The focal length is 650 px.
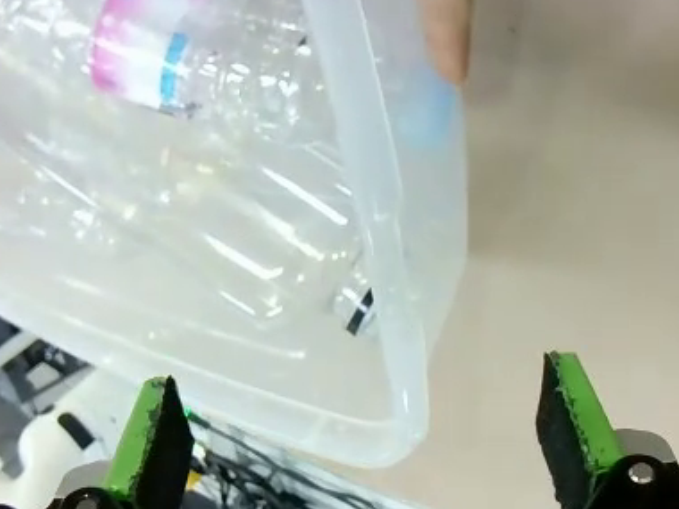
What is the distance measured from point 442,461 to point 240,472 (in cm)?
55.0

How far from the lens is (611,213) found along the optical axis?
11.51 inches

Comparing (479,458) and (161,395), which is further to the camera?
(479,458)

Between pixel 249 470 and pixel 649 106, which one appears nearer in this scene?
pixel 649 106

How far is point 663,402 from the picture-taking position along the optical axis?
1.082ft

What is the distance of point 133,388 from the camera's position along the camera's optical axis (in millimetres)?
840

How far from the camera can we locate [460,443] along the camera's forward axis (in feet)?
1.445

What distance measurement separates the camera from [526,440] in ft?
1.324

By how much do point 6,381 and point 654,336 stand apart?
8.875 feet

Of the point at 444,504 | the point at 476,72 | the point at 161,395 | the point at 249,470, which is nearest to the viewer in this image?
the point at 161,395

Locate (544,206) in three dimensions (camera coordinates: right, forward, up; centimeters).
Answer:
(10.2, 31.1, 2.4)

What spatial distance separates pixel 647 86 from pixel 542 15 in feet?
0.184

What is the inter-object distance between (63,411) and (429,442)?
0.552 m

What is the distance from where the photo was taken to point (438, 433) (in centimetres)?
44.7

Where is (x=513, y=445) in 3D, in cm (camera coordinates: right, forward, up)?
(11.6, 41.3, -12.9)

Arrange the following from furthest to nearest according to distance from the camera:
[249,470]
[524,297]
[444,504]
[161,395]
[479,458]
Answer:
[249,470] > [444,504] > [479,458] > [524,297] > [161,395]

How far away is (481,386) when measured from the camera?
1.314 feet

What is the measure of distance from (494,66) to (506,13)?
27 mm

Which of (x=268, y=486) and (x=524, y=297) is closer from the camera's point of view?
(x=524, y=297)

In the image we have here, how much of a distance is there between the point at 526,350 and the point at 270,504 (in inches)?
27.57

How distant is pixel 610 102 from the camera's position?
26.6cm

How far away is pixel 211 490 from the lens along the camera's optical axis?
1.018m

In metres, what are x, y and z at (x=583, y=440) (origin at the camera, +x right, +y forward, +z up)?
(0.047, 0.116, -0.036)
